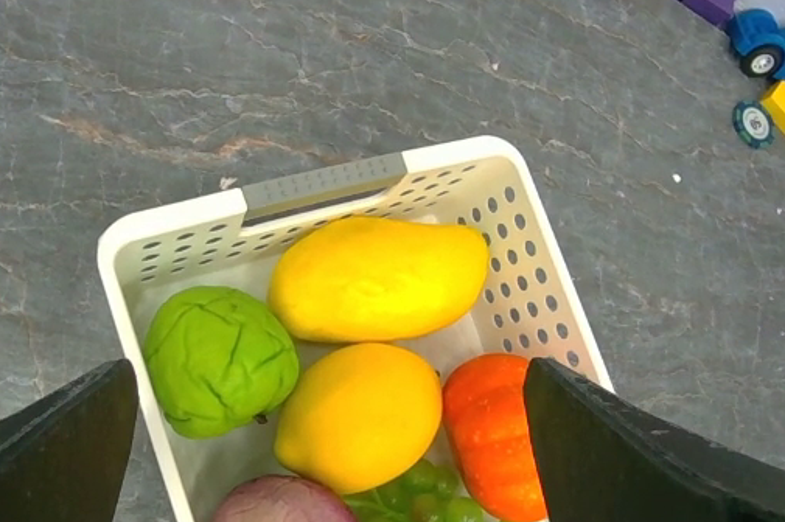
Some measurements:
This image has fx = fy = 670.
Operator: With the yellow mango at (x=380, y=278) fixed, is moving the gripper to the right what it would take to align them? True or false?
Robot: True.
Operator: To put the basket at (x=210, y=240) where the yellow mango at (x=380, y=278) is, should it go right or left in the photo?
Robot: Right.
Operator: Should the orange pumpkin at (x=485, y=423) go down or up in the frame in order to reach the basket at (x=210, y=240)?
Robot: Up.
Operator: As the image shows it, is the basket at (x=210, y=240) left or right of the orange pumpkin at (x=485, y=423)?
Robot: Left.
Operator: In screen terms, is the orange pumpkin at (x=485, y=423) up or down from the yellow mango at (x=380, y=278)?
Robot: Down.
